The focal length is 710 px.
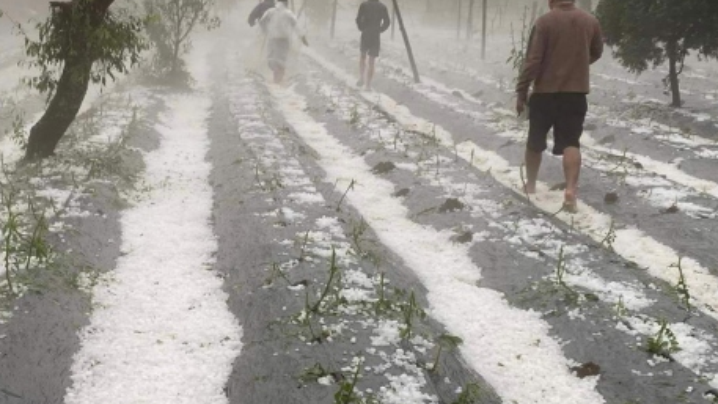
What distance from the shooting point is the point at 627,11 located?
15.0 m

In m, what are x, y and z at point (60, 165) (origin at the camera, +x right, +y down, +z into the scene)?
(-3.65, -0.44, 8.32)

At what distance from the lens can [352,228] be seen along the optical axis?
6762 mm

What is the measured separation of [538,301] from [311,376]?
7.33ft

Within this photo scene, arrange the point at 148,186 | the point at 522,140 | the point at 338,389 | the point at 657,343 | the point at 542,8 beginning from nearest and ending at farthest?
the point at 338,389
the point at 657,343
the point at 148,186
the point at 522,140
the point at 542,8

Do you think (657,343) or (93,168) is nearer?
(657,343)

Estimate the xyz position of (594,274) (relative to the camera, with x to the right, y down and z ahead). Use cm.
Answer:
(178, 54, 583)

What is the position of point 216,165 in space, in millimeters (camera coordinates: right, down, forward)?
(-2023, -510, 9847)

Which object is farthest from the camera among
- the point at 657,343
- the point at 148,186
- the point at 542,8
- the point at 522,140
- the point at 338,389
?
the point at 542,8

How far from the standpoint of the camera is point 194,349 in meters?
4.58

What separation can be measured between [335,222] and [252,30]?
33975mm

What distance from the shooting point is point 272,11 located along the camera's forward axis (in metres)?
17.8

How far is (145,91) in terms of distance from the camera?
16.2m

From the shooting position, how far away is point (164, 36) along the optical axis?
1720 centimetres

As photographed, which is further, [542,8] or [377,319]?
[542,8]

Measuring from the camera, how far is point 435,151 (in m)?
10.2

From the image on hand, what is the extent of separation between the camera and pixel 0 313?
14.3 ft

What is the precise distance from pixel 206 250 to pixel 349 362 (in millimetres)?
2838

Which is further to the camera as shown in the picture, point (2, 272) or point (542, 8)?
point (542, 8)

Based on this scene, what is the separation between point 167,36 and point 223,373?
14405 mm

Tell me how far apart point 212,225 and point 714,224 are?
4764mm

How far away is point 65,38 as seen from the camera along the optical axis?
812 cm

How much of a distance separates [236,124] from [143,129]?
158 cm
